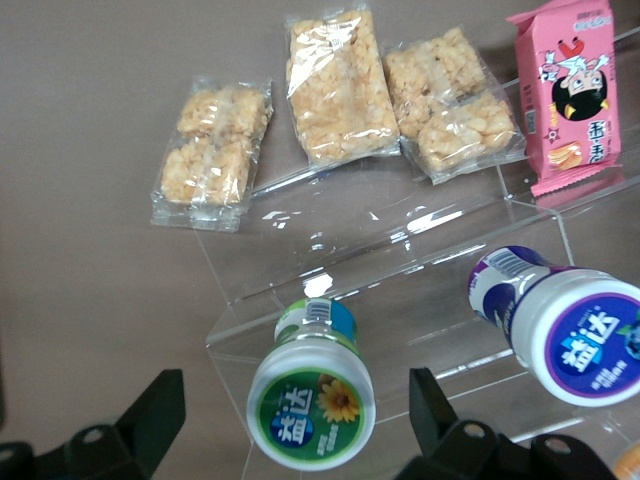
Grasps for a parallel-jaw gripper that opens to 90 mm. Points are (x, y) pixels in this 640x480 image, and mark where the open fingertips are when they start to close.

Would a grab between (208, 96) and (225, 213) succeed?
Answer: No

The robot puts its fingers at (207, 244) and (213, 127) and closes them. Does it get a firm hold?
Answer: No

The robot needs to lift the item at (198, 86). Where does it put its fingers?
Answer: [[161, 140], [274, 163]]

